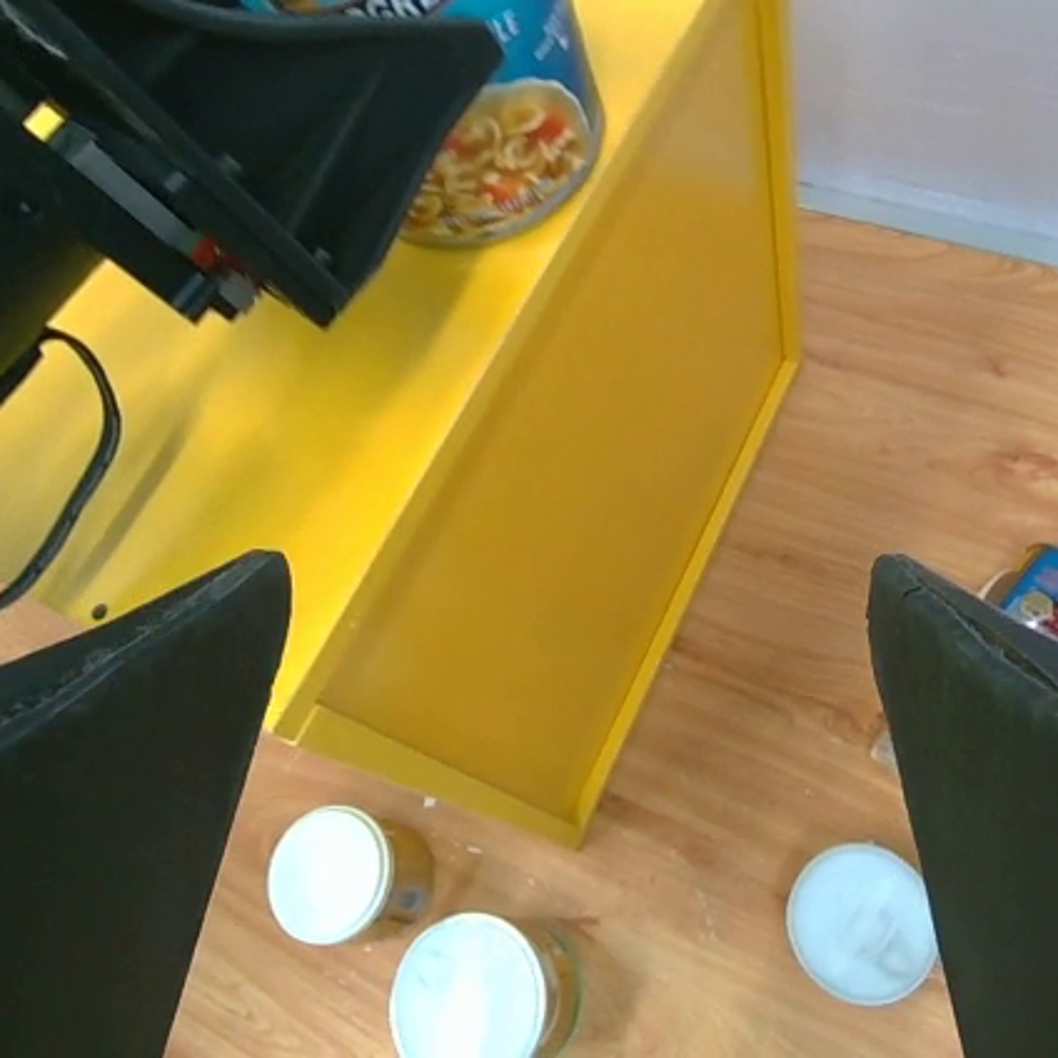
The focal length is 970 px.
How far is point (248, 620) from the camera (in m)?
0.137
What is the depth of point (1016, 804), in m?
0.092
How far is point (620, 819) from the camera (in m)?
0.553
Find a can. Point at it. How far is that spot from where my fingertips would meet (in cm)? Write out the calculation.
Where the fingertips would meet: pixel (574, 580), depth ~ 14.9 cm
Can: pixel (350, 872), depth ~ 49.5 cm
Forward = object depth - fingertip depth = 49.5 - 14.9 = 34.6 cm
Right of the fingertips ~ -13.0 cm
Down from the fingertips ~ 19.5 cm
Distance = sqrt(forward**2 + right**2 + down**2) = sqrt(34.6**2 + (-13.0)**2 + 19.5**2) = 41.8 cm
